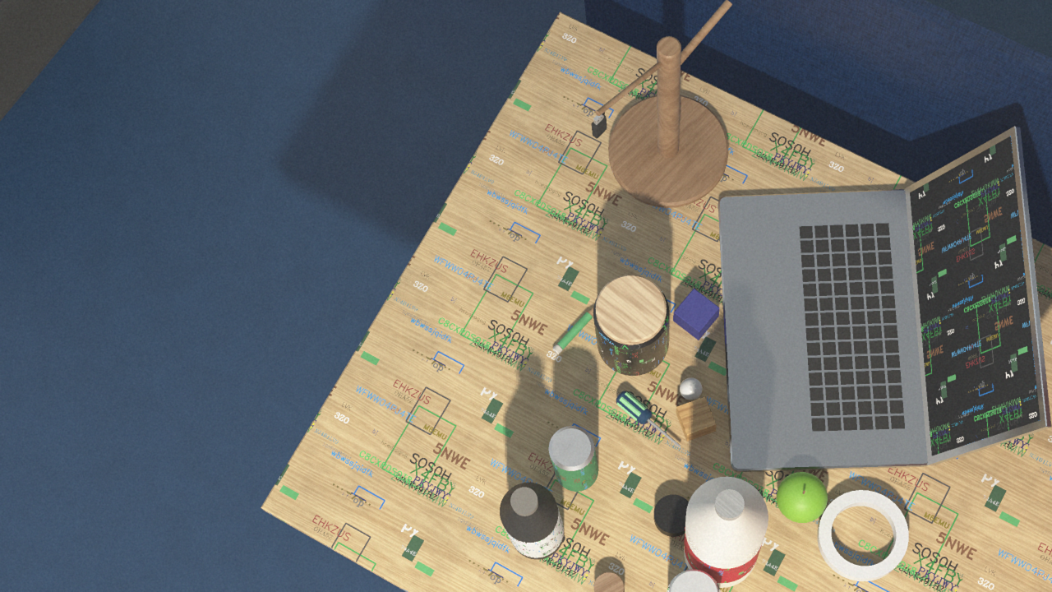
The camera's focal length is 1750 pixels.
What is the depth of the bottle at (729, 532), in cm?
183.9
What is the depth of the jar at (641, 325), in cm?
203.4
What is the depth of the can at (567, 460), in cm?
198.3
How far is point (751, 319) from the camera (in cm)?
217.0
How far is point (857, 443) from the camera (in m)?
2.11
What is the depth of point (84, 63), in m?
3.40
